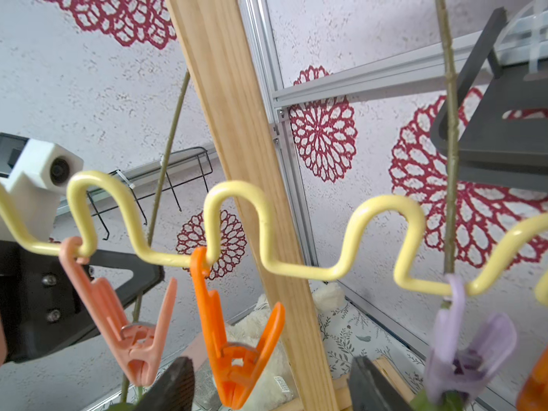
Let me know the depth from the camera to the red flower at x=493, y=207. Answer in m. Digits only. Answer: 0.300
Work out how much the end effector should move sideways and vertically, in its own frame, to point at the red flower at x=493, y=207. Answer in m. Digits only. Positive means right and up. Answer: [0.257, -0.028]
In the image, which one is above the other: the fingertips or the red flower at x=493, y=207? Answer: the red flower at x=493, y=207
